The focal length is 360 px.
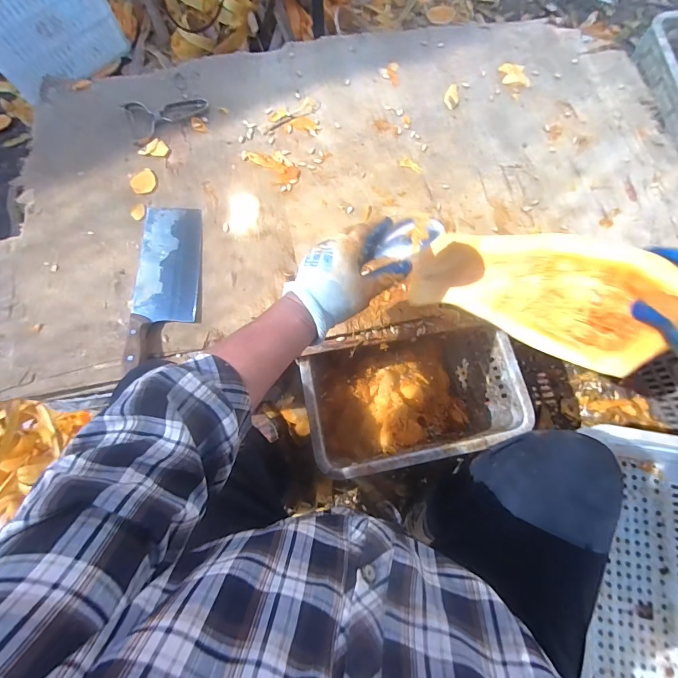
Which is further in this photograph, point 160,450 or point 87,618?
point 160,450

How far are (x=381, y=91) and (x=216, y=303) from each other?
528mm

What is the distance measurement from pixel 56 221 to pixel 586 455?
0.833 meters

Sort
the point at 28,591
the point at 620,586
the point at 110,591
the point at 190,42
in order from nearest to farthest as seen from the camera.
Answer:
the point at 28,591 < the point at 110,591 < the point at 620,586 < the point at 190,42

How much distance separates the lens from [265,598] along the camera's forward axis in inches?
8.28

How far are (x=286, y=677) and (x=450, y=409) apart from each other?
26.24 inches

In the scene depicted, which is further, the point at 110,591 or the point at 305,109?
the point at 305,109

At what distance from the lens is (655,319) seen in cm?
33.2

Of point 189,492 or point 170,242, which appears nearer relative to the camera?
point 189,492

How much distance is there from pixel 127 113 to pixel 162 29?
0.833 m

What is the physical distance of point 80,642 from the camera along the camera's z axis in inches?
6.69

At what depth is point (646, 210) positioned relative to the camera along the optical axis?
2.083ft

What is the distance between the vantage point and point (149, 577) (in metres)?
0.224

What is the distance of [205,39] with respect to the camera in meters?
1.103

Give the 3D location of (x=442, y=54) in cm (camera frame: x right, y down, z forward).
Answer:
(21.4, -59.0, 74.9)

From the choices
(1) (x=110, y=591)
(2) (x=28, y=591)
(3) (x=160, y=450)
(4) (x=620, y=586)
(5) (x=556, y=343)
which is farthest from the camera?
(4) (x=620, y=586)

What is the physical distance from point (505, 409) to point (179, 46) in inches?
55.87

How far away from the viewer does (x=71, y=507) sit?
0.216 metres

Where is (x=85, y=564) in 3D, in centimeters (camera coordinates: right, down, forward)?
(-13.7, 12.2, 19.5)

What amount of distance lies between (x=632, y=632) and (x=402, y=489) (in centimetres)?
51.5

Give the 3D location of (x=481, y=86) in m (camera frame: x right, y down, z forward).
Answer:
(0.279, -0.494, 0.707)

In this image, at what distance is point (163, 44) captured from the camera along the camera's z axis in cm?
116.5

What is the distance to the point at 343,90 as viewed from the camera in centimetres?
70.5
